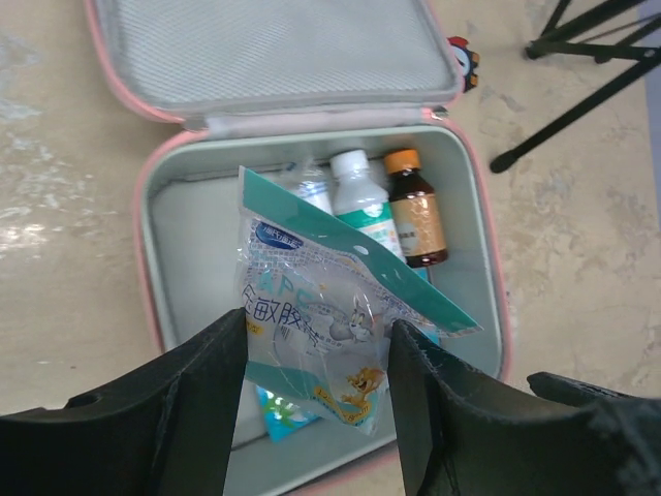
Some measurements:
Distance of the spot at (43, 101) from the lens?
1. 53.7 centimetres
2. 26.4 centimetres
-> 2
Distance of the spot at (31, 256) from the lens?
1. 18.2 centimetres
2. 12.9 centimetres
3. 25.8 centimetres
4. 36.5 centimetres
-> 3
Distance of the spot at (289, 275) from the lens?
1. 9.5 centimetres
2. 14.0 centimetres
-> 2
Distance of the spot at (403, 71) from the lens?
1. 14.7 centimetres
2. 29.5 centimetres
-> 2
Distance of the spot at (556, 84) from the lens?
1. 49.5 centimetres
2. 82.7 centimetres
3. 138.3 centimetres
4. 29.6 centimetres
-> 1
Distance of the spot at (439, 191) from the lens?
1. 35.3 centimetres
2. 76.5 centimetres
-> 1
